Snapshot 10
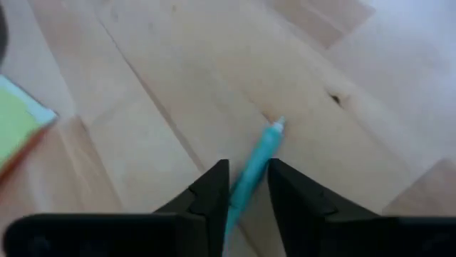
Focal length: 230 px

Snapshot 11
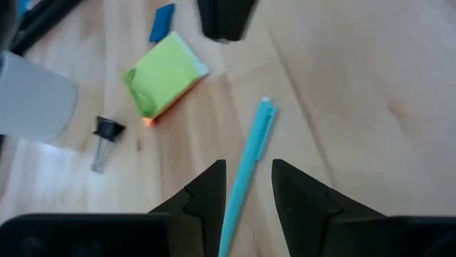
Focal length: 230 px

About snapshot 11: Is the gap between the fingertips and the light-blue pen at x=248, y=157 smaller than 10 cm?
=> yes
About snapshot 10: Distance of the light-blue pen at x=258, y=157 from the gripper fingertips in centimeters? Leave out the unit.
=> 2.6
